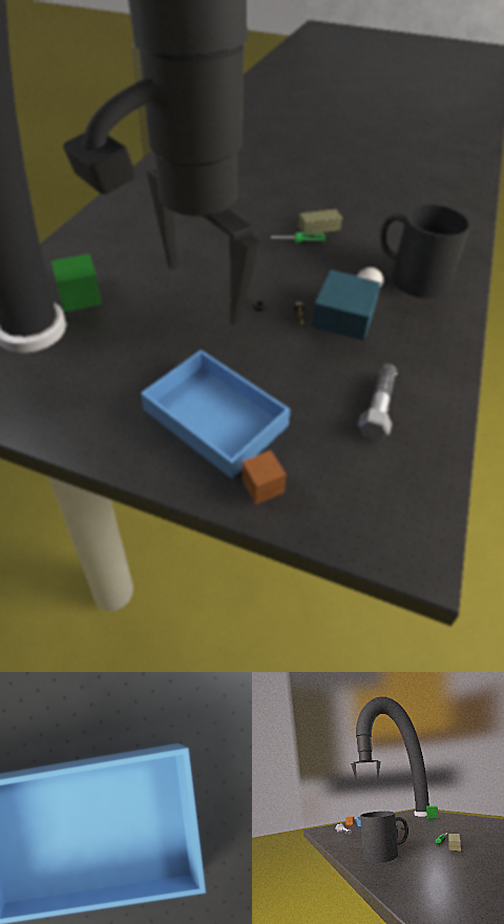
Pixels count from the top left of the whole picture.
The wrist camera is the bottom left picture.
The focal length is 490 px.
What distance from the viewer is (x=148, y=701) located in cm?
33.5

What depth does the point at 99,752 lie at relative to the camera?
0.338 m

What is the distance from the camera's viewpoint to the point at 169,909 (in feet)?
1.209

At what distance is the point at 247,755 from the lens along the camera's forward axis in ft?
1.148

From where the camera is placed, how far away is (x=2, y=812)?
1.104 ft

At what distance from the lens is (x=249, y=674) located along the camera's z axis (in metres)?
0.338

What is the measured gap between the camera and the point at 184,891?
33.5cm

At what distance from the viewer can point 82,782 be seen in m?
0.338

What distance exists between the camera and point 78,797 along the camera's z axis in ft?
1.116
